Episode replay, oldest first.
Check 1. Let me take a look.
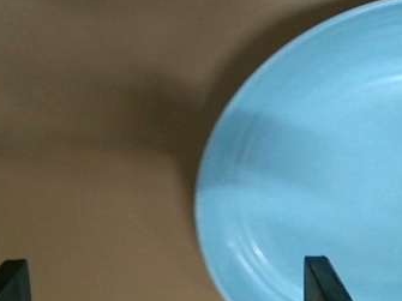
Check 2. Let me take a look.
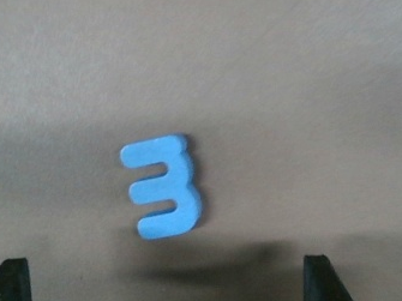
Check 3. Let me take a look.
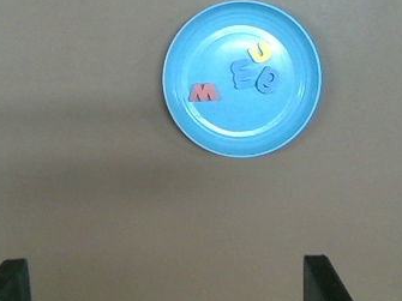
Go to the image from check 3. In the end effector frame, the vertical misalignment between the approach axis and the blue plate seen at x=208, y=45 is 7.2 cm up.
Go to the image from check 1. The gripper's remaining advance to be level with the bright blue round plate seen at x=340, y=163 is 5.5 cm.
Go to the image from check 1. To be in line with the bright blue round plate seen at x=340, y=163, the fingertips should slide 7.8 cm right.
